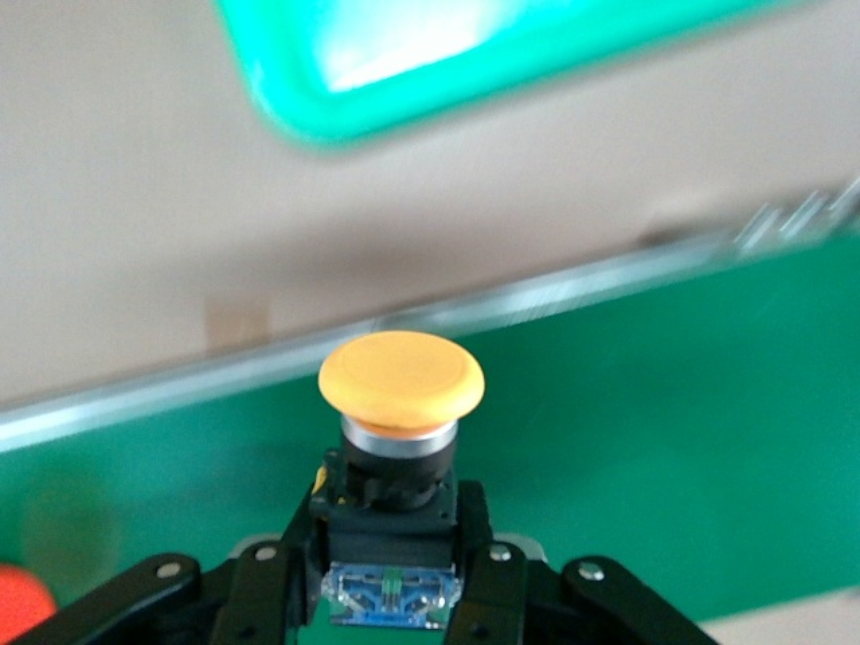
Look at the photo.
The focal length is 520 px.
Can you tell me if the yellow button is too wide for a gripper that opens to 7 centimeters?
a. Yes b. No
b.

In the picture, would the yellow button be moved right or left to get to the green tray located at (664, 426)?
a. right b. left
a.

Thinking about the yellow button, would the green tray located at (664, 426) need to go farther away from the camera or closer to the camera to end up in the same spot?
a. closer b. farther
a.

